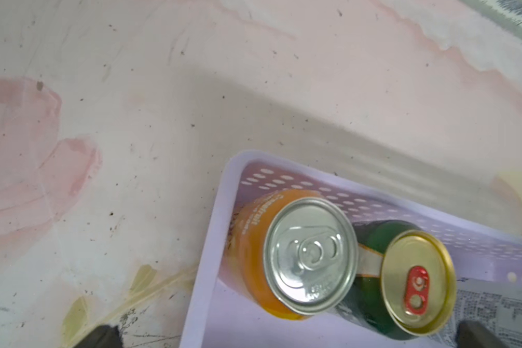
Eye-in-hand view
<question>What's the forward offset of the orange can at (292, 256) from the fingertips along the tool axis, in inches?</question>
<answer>Looks like 2.8 inches.</answer>
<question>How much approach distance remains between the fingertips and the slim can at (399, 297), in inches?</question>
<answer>About 3.1 inches, forward only.</answer>
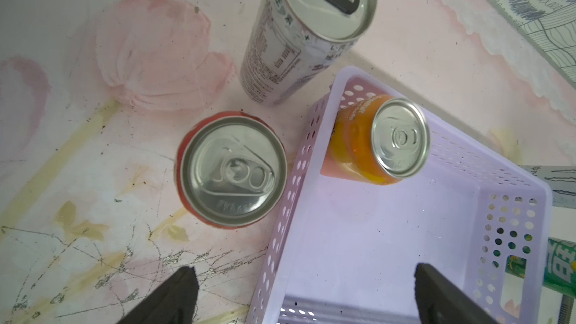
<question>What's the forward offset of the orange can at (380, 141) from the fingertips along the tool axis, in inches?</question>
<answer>Looks like 3.2 inches.</answer>
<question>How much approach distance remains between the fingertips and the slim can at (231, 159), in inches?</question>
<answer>About 1.7 inches, forward only.</answer>
